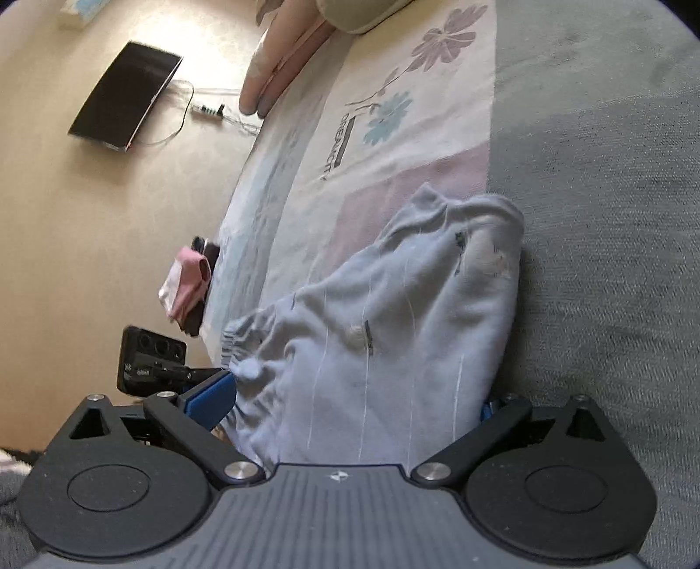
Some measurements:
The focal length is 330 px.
Not the pixel distance, the real one: how far is the point at [289, 193] from the point at [319, 152]? [centimeters]
8.8
From the viewpoint of this shot, is the point at [95, 135] under 60 centimetres away?
No.
Compute the norm of the vector from the point at [127, 240] to the point at [95, 135]. [centimeters]
66.4
Is the point at [134, 188] further away from the camera than the point at [289, 193]?
Yes.
Kindly provide the distance between the point at [134, 188] and the point at [183, 418]. [centimeters]
195.4
Which has more distance from the camera: the point at [429, 57] or the point at [127, 240]?
point at [127, 240]
Let me know the depth of the point at [319, 152]. [centimeters]
40.8
How far does the camera sit from the point at [183, 418]? [centimeters]
7.6
